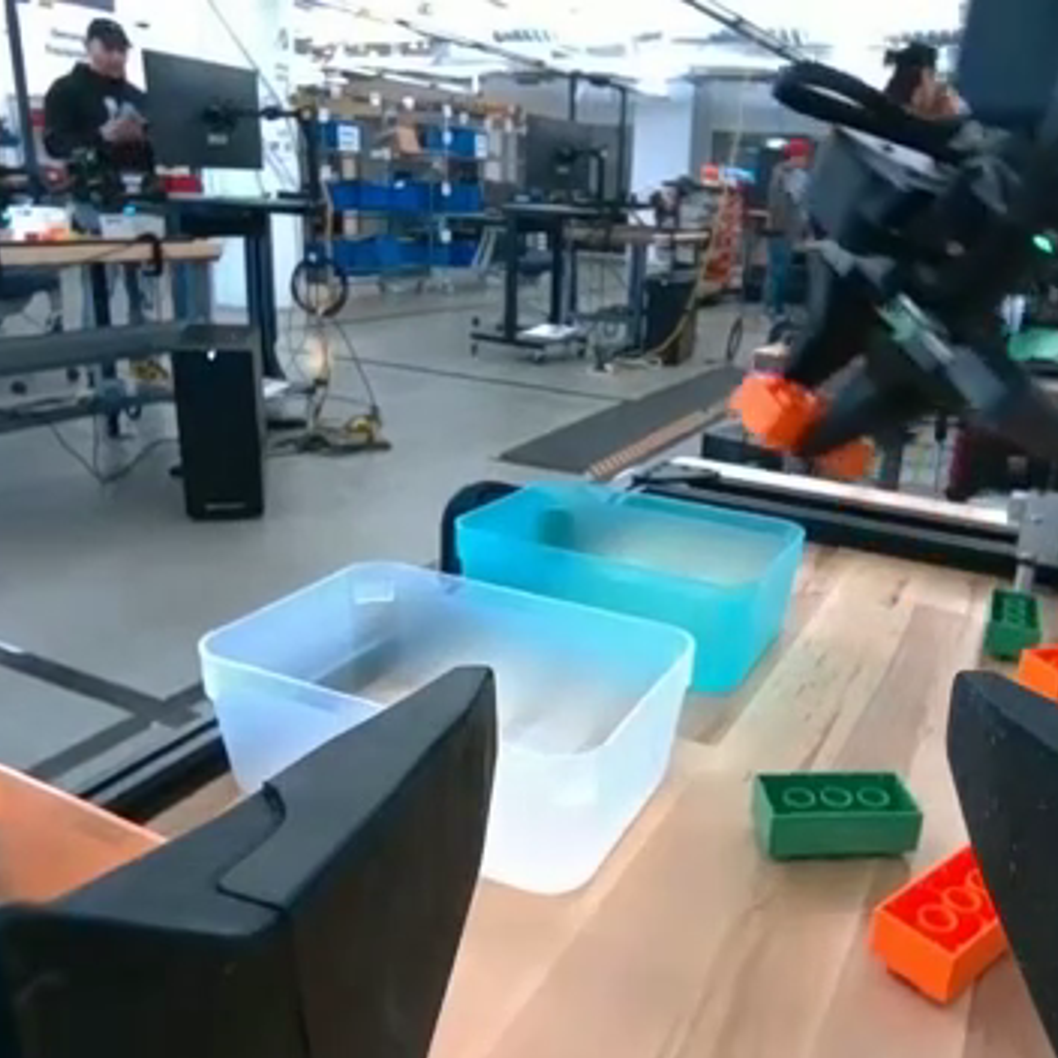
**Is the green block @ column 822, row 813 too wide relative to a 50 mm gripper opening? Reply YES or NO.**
NO.

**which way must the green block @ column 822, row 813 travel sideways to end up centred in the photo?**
left

